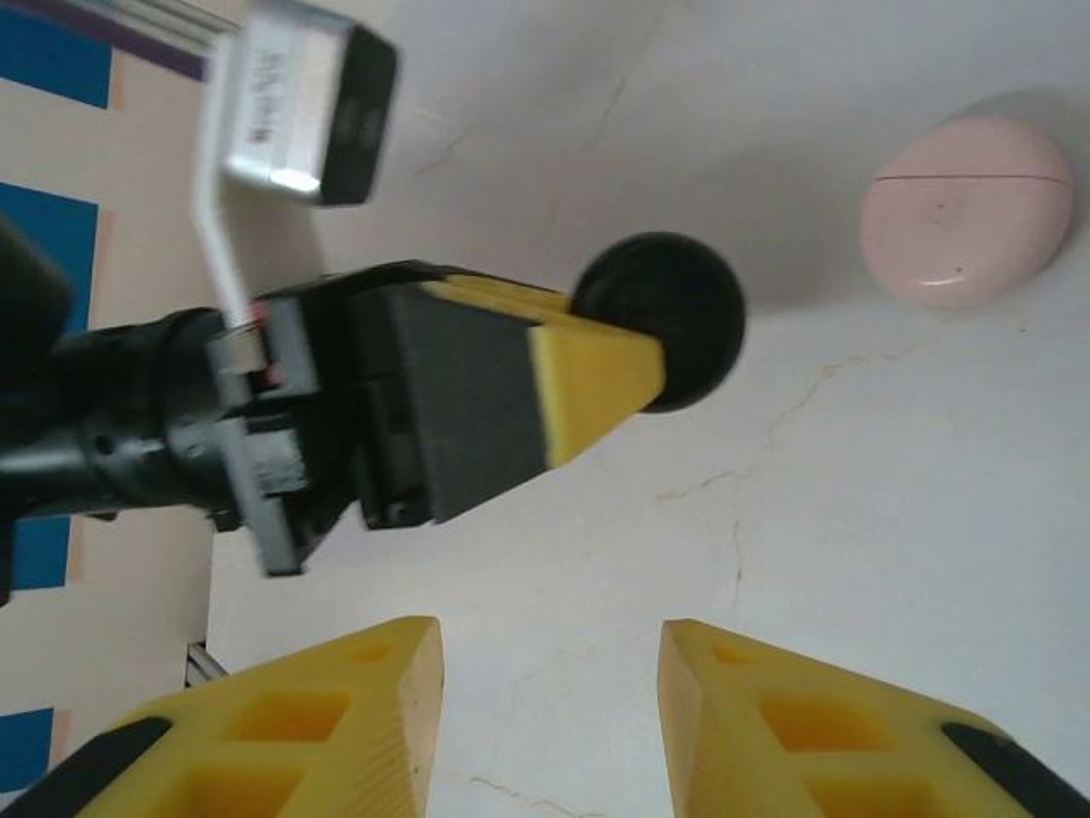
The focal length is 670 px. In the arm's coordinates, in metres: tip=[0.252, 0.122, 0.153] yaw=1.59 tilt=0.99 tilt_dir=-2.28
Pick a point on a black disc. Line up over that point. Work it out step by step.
Black disc: pixel (659, 285)
Where the gripper would land: (931, 574)
Error right in the image: about -0.036 m
Error up in the image: about 0.077 m
Image right, in the arm's axes = (cos(yaw), sin(yaw)) = (cos(1.59), sin(1.59)) = (-0.019, 1.000)
Image up, in the arm's axes = (-sin(yaw), cos(yaw)) = (-1.000, -0.019)
Move = error right * image right + error up * image up = -0.036 * (-0.019, 1.000) + 0.077 * (-1.000, -0.019) = (-0.076, -0.037) m
Goal = tip + move = (0.252, 0.122) + (-0.076, -0.037) = (0.176, 0.085) m
Distance to move = sqrt((-0.076)^2 + (-0.037)^2) = 0.085 m
Lined up before the move (within 0.02 m)? 0.085 >= 0.02, so no
